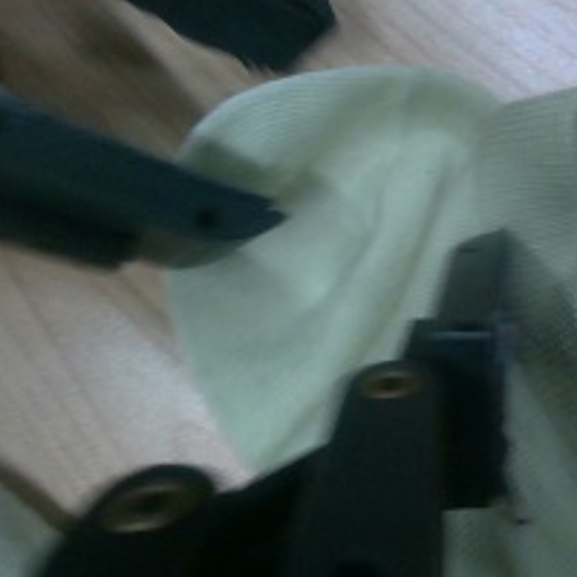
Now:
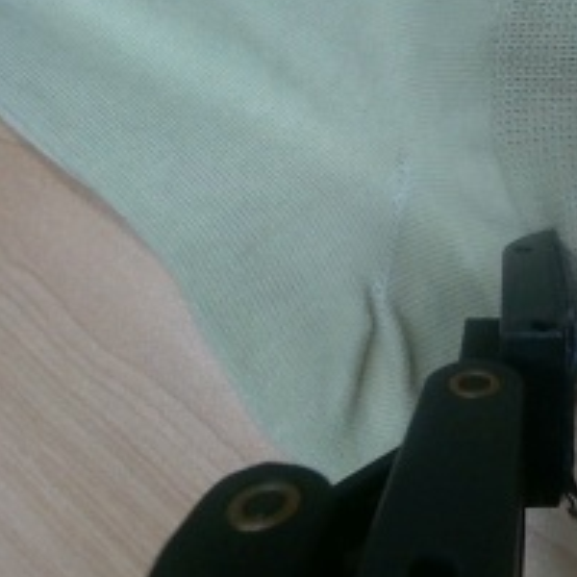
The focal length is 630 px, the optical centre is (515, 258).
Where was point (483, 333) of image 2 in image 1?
on the gripper
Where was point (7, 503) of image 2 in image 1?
out of view
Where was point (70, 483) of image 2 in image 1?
out of view
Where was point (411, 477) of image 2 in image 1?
on the gripper
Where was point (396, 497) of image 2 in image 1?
on the gripper
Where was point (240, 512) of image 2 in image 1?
on the gripper
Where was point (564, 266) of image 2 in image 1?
on the gripper
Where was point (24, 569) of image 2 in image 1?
out of view
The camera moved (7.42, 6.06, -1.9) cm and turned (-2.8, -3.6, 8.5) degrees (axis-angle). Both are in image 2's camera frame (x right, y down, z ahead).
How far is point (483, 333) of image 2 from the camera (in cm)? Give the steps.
Match in image 1: it moves with the camera, so can't triangulate
Depth by eye ≈ 8.5 cm
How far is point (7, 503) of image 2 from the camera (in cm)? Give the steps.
Match in image 1: out of view, so can't triangulate
Depth by eye ≈ 12.3 cm
